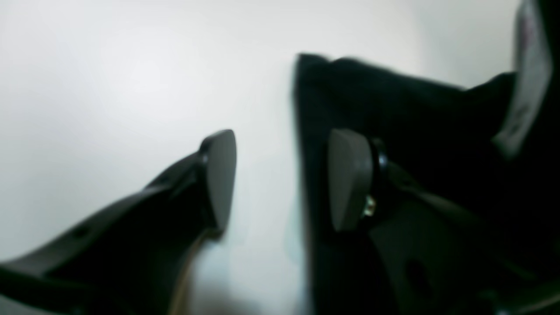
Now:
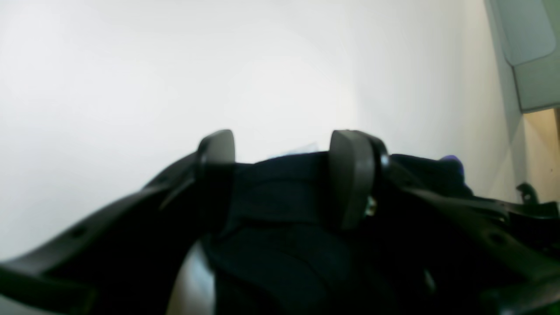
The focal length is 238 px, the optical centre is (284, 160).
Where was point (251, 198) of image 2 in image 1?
[342, 86]
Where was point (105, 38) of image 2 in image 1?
out of view
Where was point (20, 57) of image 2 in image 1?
out of view
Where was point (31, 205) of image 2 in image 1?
[186, 66]
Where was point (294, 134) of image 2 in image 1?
[375, 42]
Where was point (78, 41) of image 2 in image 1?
out of view
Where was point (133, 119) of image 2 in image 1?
[249, 11]
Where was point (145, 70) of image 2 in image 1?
out of view
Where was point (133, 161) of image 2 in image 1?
[251, 45]
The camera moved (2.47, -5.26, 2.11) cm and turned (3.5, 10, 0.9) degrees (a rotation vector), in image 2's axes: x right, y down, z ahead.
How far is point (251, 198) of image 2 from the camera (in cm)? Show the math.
In image 1: (342, 86)
Lens distortion: small
Without the rotation = (342, 86) rotated by (-3.5, -10, -0.9) degrees = (298, 103)
Shift in y = 103 - 198 = -95 px
Pixels from centre = 103 - 160 = -57 px
Depth = (focal length · move down - pixels from centre · move ahead) / shift = (238 · (-5.26) - (-57) · 2.11) / (-95) = (-1251.88 - (-120.27)) / (-95) = -1131.61 / (-95) = 11.9 cm
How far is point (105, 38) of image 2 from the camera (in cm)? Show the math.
In image 1: out of view, so can't triangulate
Depth ≈ 10.2 cm
